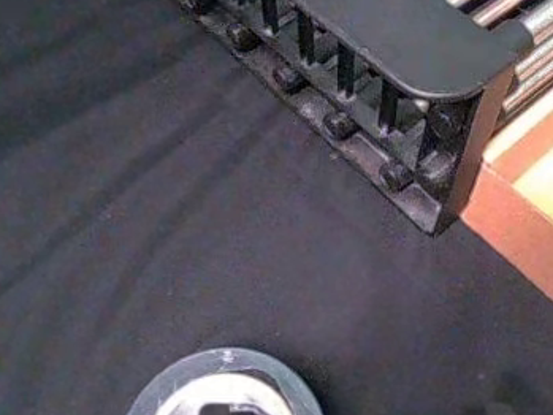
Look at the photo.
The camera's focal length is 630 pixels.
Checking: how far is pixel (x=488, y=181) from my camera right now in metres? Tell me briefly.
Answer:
0.200 metres from the camera.
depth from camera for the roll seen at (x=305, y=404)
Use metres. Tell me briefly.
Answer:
About 0.176 metres from the camera.
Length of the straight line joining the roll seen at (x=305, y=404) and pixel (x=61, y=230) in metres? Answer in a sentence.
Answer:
It comes to 0.121 metres.
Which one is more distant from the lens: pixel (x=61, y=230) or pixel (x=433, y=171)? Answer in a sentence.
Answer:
Pixel (x=61, y=230) is more distant.
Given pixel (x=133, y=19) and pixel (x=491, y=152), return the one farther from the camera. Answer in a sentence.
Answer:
Pixel (x=133, y=19) is deeper.
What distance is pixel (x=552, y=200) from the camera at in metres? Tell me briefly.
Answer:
Roughly 0.229 metres from the viewpoint.
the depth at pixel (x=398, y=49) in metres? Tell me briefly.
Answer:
0.159 metres or so.
